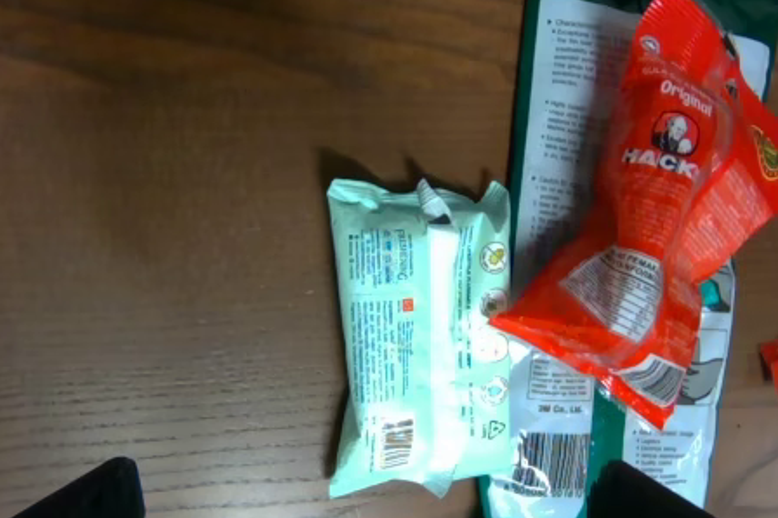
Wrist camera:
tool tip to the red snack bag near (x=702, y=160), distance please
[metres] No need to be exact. I estimate 0.19 metres.
